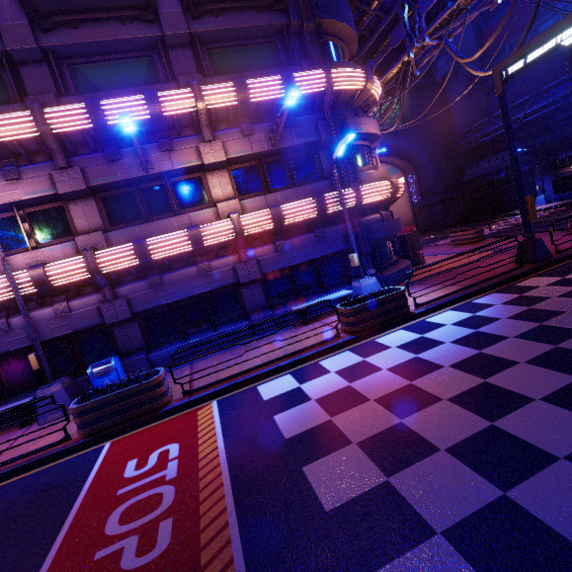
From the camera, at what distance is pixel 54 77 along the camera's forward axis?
36.3 feet

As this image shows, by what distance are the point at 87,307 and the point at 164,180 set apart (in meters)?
5.48

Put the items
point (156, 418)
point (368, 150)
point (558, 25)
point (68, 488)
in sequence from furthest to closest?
1. point (368, 150)
2. point (558, 25)
3. point (156, 418)
4. point (68, 488)

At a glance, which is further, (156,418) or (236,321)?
(236,321)

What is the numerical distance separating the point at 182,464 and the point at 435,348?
19.9 ft

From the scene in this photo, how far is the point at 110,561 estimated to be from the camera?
162 inches

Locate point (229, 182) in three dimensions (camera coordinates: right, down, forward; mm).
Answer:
(-2282, -4182, 12751)

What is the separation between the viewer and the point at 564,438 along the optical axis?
4049 millimetres

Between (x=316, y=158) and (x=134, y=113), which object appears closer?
(x=134, y=113)

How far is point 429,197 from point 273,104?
35.9 meters

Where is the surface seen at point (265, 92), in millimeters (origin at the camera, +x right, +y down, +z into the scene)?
(-784, -7224, 11825)

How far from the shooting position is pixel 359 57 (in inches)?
761

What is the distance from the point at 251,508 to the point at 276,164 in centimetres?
1239

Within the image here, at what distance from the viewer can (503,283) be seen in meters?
11.0

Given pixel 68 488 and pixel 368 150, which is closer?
pixel 68 488

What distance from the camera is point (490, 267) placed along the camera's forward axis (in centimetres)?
1319

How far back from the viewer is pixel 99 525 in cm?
484

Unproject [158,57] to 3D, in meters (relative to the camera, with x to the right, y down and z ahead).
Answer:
(-4.84, -8.64, 11.98)

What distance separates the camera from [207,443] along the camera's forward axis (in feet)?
20.6

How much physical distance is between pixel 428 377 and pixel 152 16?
47.1 ft

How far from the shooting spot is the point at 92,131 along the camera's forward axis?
10656mm

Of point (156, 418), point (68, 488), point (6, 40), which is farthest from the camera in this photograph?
point (6, 40)

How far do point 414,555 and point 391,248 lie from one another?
1475 cm
